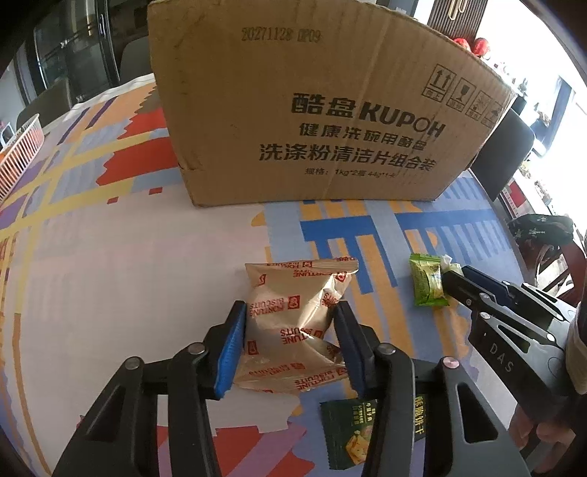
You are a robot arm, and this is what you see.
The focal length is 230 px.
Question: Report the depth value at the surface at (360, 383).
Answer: roughly 2.6 inches

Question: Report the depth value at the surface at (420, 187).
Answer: roughly 6.8 inches

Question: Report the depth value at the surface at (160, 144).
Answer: roughly 8.0 inches

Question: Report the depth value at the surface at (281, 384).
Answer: roughly 4.1 inches

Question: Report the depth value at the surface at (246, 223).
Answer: roughly 6.5 inches

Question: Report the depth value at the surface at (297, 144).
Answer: roughly 4.8 inches

